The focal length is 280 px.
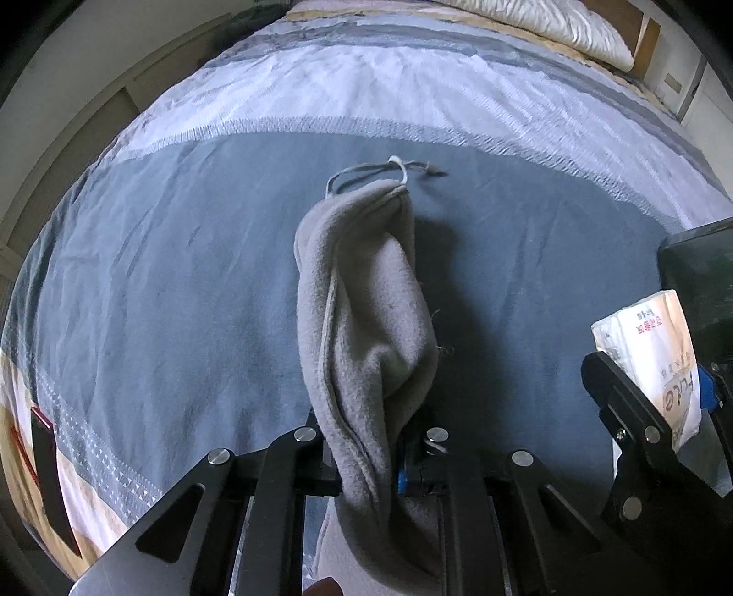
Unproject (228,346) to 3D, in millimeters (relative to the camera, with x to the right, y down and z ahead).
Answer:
(-73, 25, 136)

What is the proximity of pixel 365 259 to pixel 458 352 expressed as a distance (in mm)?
65

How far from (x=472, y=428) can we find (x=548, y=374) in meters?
0.050

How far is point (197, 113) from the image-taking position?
0.871 feet

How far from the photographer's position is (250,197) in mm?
179

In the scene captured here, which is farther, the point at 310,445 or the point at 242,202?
the point at 242,202

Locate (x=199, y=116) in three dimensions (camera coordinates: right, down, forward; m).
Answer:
(-0.211, -0.234, 0.259)

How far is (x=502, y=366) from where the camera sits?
125 millimetres

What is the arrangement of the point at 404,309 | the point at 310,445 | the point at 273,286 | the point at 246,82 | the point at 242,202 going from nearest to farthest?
the point at 310,445
the point at 404,309
the point at 273,286
the point at 242,202
the point at 246,82

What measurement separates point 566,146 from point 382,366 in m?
0.283

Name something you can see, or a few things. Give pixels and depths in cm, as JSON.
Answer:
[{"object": "bed cover", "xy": [161, 298], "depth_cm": 14.9}, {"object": "grey fleece pouch", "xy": [362, 321], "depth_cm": 9.1}]

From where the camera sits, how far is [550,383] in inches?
4.68

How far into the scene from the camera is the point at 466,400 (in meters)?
0.121

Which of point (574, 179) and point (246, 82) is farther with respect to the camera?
point (246, 82)

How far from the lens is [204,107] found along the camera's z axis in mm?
272

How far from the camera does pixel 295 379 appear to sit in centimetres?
12.9

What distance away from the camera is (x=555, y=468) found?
10.0 cm

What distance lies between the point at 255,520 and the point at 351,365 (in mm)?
48
